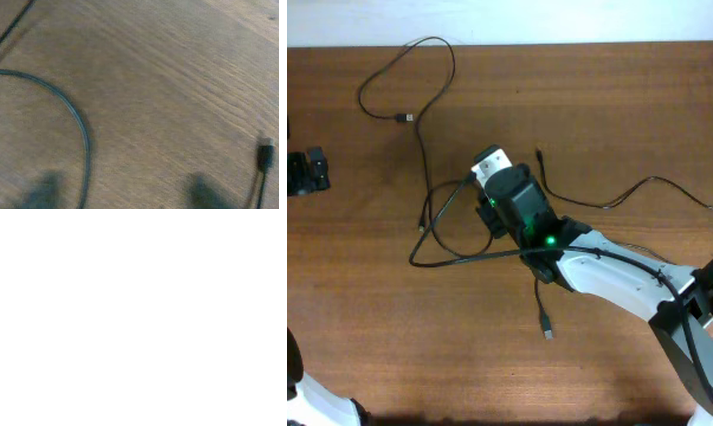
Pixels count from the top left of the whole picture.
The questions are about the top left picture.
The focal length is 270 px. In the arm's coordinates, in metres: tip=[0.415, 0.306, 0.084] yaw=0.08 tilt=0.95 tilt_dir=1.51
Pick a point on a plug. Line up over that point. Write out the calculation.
Plug: pixel (265, 154)
Where the gripper would land: (99, 208)
Error right in the image: about 0.125 m
Error up in the image: about 0.041 m
Image right, in the arm's axes = (cos(yaw), sin(yaw)) = (cos(0.08), sin(0.08)) = (0.997, 0.080)
Image up, in the arm's axes = (-sin(yaw), cos(yaw)) = (-0.080, 0.997)
Move = error right * image right + error up * image up = 0.125 * (0.997, 0.080) + 0.041 * (-0.080, 0.997) = (0.121, 0.051) m
New position = tip + move = (0.415, 0.306) + (0.121, 0.051) = (0.536, 0.357) m
Distance to move = sqrt(0.121^2 + 0.051^2) = 0.131 m
Lined up before moving (within 0.02 m)? 0.131 >= 0.02, so no
